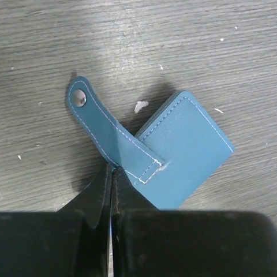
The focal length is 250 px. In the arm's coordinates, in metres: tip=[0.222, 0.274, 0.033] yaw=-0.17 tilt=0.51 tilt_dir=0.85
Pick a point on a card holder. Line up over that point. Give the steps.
Card holder: at (185, 141)
Going straight down, the gripper lands at: (101, 153)
Offset right in the picture: about 0.049 m
Offset up in the picture: about 0.014 m
Picture right, in the arm's axes = (cos(yaw), sin(yaw)) = (cos(-0.17), sin(-0.17)) = (0.986, -0.169)
Picture up, in the arm's axes = (-sin(yaw), cos(yaw)) = (0.169, 0.986)
Move = offset right * picture right + offset up * picture up = 0.049 * (0.986, -0.169) + 0.014 * (0.169, 0.986) = (0.051, 0.006) m
Goal = tip + move = (0.222, 0.274) + (0.051, 0.006) = (0.273, 0.280) m
Distance to move = sqrt(0.051^2 + 0.006^2) = 0.051 m
Lined up before the move (within 0.02 m)? 0.051 >= 0.02, so no
